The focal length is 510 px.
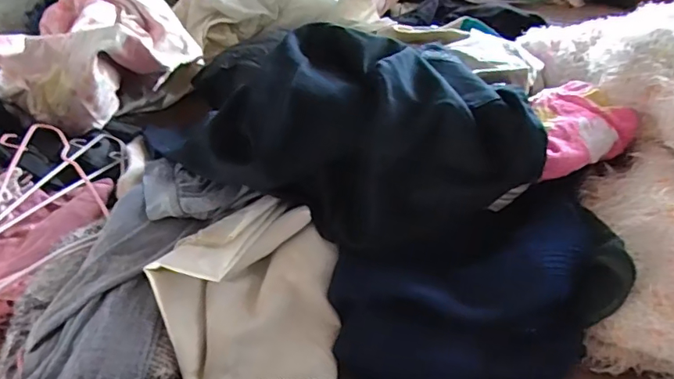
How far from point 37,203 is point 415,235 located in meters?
0.458

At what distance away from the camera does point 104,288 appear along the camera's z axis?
1.573 ft

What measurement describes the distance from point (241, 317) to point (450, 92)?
305 millimetres

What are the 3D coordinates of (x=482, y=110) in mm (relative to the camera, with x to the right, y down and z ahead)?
(149, -81, 519)

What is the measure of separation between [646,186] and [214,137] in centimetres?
45.0

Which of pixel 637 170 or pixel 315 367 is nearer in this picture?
pixel 315 367

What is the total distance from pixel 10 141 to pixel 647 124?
776mm

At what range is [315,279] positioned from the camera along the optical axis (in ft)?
1.659

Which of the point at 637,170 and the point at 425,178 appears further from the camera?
the point at 637,170

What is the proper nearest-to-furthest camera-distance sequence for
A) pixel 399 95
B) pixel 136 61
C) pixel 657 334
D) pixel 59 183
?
pixel 657 334 → pixel 399 95 → pixel 59 183 → pixel 136 61

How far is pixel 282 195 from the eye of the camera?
527 mm

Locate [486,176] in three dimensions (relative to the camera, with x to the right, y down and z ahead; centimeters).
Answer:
(14.7, -1.3, 49.8)

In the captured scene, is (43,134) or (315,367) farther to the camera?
(43,134)

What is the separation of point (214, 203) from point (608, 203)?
42.3cm

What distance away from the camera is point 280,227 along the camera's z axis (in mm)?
517

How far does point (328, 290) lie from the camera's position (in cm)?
49.9

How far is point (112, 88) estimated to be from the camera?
74.6 centimetres

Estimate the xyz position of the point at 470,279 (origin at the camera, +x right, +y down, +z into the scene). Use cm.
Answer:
(12.8, 8.6, 48.8)

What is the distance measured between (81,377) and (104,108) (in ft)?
1.426

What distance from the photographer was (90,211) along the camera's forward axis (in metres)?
0.617

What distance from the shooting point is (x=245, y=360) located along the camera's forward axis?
0.464 metres

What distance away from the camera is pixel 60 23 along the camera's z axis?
949 millimetres

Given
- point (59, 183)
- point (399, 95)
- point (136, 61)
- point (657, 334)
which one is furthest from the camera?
point (136, 61)
